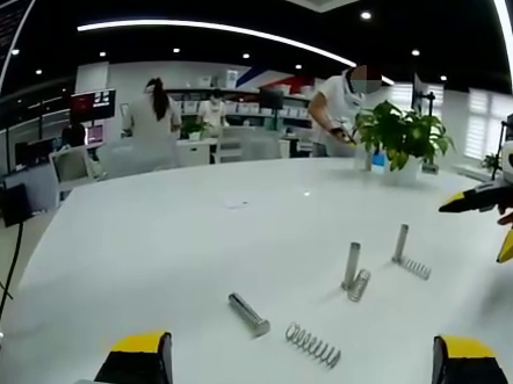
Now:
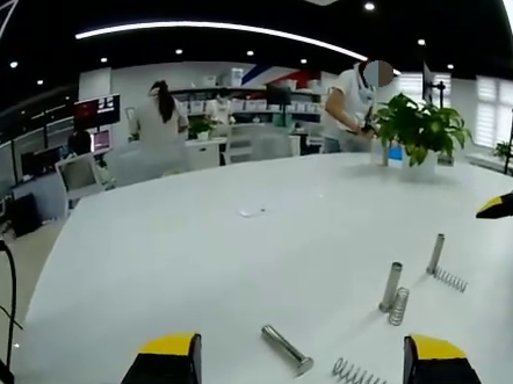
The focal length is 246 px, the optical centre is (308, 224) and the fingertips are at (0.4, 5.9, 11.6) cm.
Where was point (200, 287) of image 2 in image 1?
[180, 264]
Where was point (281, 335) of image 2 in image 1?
[245, 302]
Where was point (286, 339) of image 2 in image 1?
[249, 305]
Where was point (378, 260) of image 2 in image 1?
[346, 248]
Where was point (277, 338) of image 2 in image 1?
[242, 304]
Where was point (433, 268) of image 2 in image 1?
[398, 257]
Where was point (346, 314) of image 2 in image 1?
[308, 290]
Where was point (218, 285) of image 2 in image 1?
[196, 263]
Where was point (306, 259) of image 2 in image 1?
[279, 244]
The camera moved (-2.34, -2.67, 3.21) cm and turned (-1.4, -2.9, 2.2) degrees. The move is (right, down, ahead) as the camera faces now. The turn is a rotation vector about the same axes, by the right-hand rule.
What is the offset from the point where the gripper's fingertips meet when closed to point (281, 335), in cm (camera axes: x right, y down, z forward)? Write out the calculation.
Match in image 1: (245, 302)
Lens distortion: too large to triangulate
Depth ≈ 20.5 cm
Right of the camera ≈ -2.4 cm
Down from the camera ≈ 10.0 cm
From the fingertips = (right, down, depth) - fingertips = (-2.4, 10.0, 20.5) - (0.4, 5.9, 11.6) = (-2.8, 4.1, 8.9) cm
If I closed now, would that point be between the fingertips? no
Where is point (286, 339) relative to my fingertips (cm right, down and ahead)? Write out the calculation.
Match in image 1: (249, 305)
Lens distortion: too large to triangulate
Depth ≈ 21.4 cm
Right of the camera ≈ -2.0 cm
Down from the camera ≈ 10.9 cm
From the fingertips = (right, down, depth) - fingertips = (-2.0, 10.9, 21.4) - (0.4, 5.9, 11.6) = (-2.4, 5.0, 9.8) cm
If I closed now, would that point be between the fingertips? no
